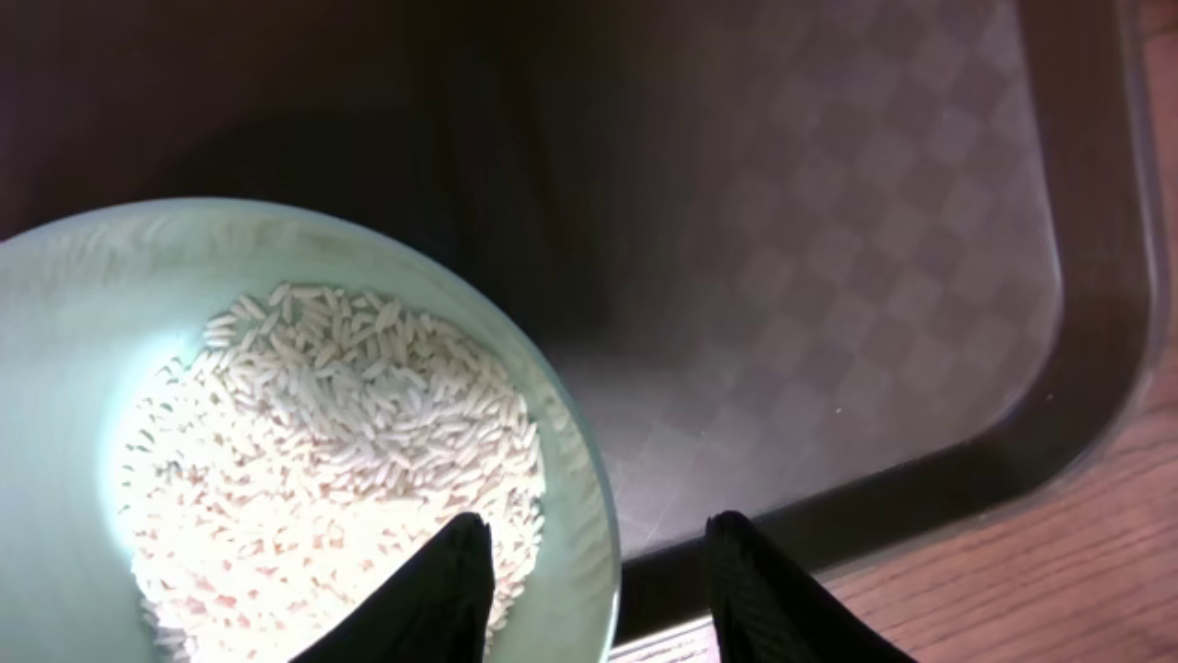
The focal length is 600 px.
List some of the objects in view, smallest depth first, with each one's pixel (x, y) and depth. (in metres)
pale green bowl: [92, 304], 0.103 m
white rice: [319, 437], 0.122 m
black plastic tray: [416, 124], 0.128 m

